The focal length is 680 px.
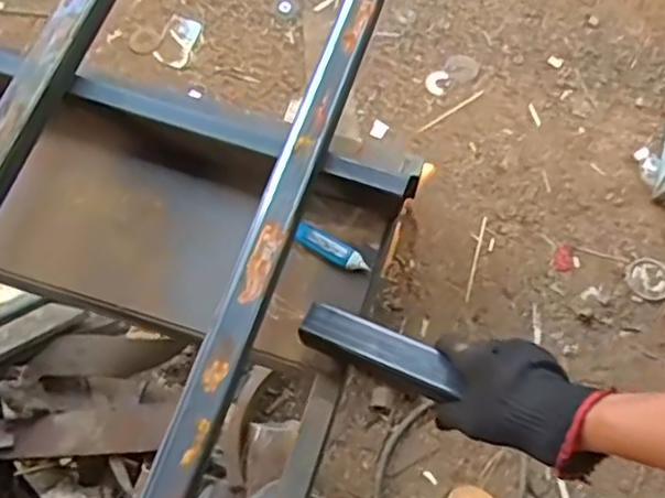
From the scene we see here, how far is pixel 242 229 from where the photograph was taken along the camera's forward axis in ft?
2.619

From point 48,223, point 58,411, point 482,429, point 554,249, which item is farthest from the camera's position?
point 554,249

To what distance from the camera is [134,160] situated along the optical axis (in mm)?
816

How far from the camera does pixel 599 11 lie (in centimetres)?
186.3

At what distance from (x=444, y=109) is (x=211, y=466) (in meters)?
1.024

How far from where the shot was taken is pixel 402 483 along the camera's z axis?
55.07 inches

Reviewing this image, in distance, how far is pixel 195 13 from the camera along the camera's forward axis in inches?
72.11

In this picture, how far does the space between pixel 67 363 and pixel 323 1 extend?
1.151 m

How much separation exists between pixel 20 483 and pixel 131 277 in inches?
30.96

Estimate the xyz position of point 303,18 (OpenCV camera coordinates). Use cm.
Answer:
(-7.9, -62.6, 185.8)

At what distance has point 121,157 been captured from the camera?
814 mm

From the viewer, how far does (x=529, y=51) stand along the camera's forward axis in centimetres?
181.9

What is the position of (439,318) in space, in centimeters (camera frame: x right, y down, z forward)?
(24.1, 15.7, 153.4)

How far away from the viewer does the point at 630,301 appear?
5.089ft

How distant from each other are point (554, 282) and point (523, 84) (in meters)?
0.546

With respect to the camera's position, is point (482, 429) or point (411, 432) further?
point (411, 432)

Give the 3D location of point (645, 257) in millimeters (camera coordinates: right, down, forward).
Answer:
(726, 19, 1586)

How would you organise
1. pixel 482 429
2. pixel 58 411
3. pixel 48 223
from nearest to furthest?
pixel 482 429
pixel 48 223
pixel 58 411

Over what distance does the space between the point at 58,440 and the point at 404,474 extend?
0.700m

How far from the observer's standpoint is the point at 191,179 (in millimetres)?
815

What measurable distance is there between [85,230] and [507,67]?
133.4cm

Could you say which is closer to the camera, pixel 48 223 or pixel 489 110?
pixel 48 223
